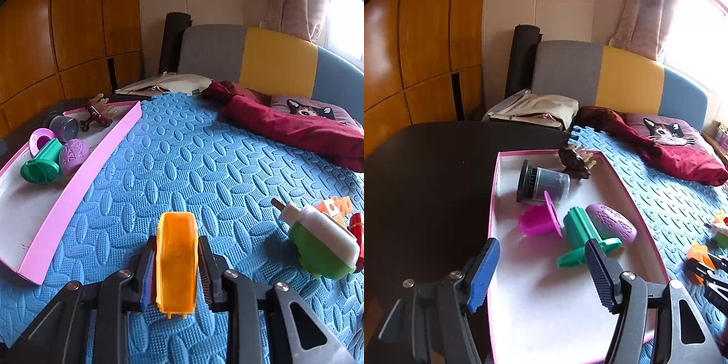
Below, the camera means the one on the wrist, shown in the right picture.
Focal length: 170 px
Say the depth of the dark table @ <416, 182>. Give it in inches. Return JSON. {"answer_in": 11.8}
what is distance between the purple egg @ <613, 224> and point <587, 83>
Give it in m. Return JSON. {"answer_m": 0.902}
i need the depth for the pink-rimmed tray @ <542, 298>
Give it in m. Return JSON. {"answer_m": 0.148}
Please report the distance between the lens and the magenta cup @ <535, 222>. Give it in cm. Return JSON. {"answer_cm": 18.4}
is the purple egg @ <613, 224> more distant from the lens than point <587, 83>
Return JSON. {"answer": false}
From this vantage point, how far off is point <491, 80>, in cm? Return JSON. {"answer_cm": 118.2}
